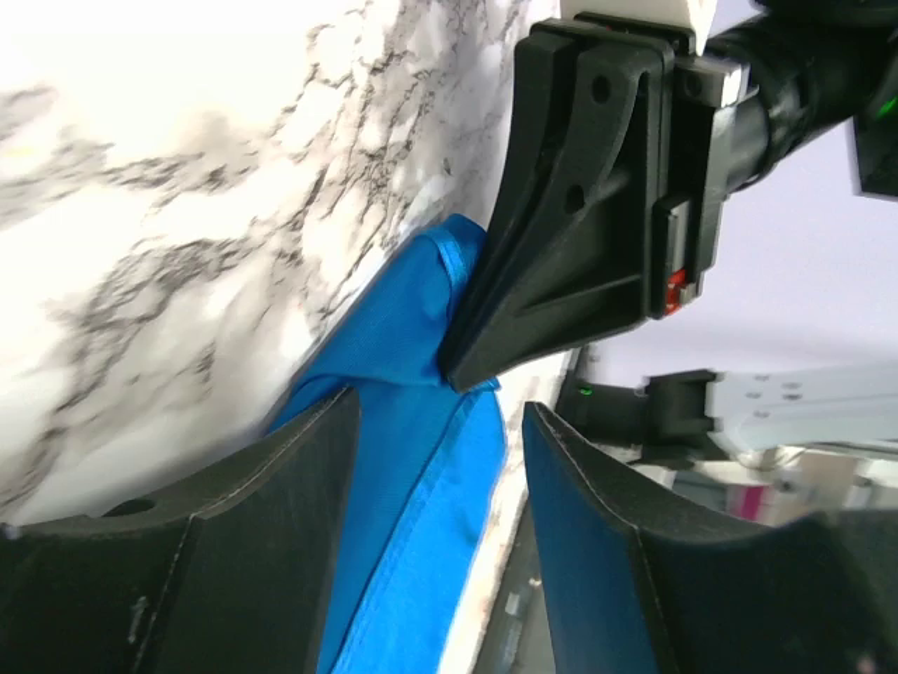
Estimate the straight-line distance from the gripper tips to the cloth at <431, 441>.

0.054 m

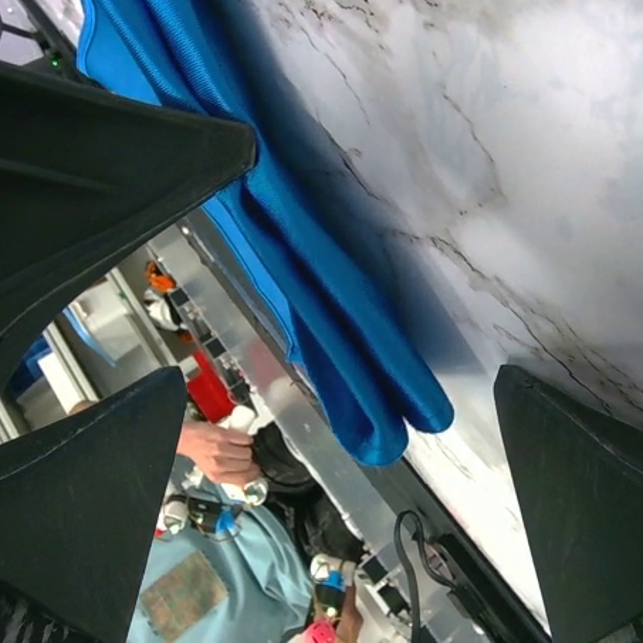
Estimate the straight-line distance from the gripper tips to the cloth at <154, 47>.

0.105 m

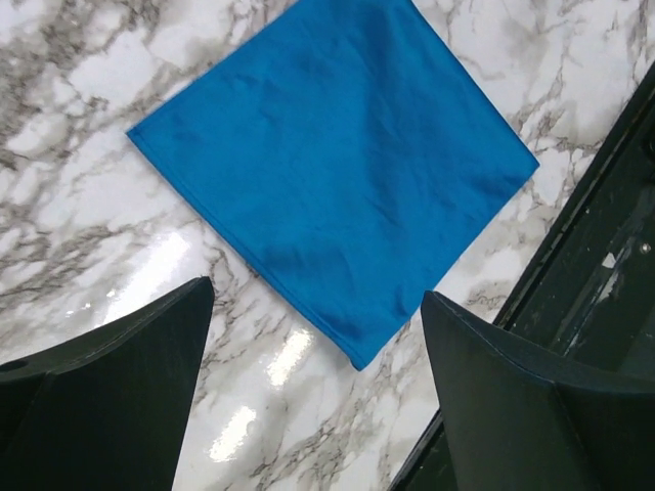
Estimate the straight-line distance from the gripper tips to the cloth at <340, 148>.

0.197 m

